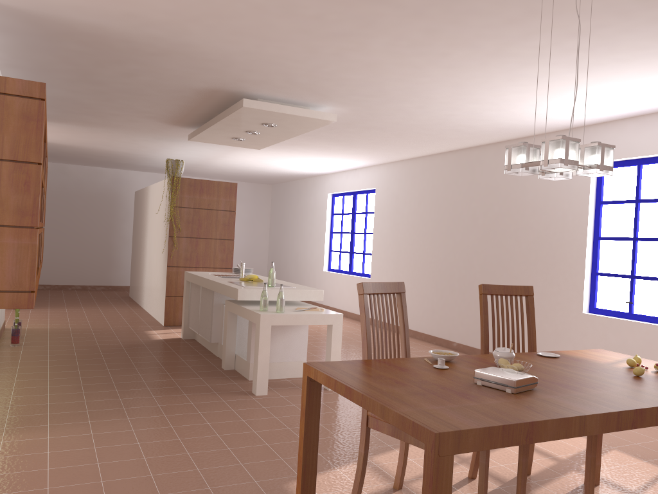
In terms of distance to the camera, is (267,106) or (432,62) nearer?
(432,62)

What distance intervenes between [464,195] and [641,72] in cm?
328

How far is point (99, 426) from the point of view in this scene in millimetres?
3592

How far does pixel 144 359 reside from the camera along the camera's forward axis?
555cm

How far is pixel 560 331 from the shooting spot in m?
5.63

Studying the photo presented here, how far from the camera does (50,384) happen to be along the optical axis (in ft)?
14.7

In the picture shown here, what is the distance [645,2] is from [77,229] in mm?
10893

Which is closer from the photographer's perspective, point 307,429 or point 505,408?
point 505,408

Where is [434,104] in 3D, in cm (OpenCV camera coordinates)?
(92, -124, 498)

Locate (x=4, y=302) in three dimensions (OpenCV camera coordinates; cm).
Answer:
(-169, 29, 297)

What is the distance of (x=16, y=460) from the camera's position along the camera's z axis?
301 centimetres

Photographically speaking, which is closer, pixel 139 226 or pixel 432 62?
pixel 432 62

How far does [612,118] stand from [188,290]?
4812 millimetres

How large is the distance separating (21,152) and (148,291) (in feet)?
20.1

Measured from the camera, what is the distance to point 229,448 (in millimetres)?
3346

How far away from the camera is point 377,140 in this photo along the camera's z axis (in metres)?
6.85

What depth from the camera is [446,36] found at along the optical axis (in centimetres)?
337

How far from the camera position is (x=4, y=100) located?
9.65ft

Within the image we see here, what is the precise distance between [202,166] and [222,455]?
791cm

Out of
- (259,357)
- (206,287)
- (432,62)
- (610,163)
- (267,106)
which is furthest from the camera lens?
(206,287)

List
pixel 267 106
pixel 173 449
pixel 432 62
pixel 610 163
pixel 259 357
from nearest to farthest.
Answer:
1. pixel 610 163
2. pixel 173 449
3. pixel 432 62
4. pixel 259 357
5. pixel 267 106

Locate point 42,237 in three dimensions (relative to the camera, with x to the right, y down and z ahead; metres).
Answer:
(-2.65, -0.09, 5.26)

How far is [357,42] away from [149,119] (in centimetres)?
354
